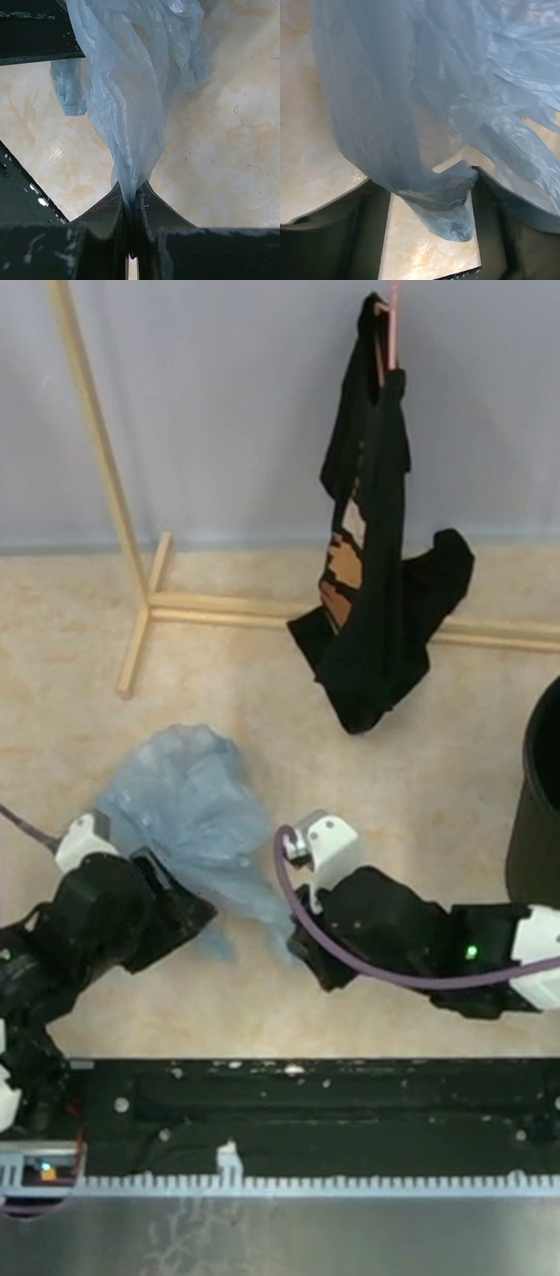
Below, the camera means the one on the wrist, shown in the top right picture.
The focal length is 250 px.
Prompt: Find the depth of the spot at column 492, row 241. Measure in mm. Answer in a sentence.
Response: It's about 88 mm away.

Prompt: Find the depth of the spot at column 284, row 26. Measure in mm. Answer in a sentence.
Response: It's about 133 mm away.

Prompt: Find the depth of the spot at column 286, row 118. Measure in mm. Answer in a sentence.
Response: It's about 145 mm away.

Prompt: Find the depth of the spot at column 489, row 266. Measure in mm. Answer in a sentence.
Response: It's about 93 mm away.

